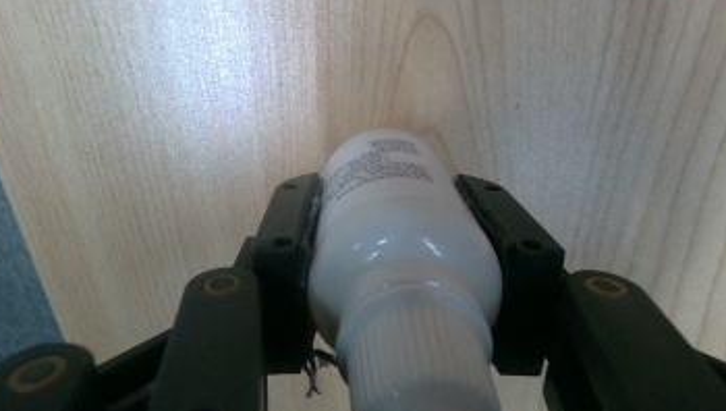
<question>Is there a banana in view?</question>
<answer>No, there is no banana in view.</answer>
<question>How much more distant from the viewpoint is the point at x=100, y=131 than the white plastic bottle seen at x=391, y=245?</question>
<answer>5.2 centimetres.</answer>
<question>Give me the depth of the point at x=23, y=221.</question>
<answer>13.5 centimetres.</answer>
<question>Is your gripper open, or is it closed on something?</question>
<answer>My gripper is closed on a white bottle.</answer>
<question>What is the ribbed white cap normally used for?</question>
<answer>Sealing the bottle</answer>
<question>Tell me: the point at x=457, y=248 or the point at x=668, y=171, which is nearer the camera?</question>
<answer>The point at x=457, y=248.</answer>
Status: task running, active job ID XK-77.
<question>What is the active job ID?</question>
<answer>The active job ID is XK-77.</answer>
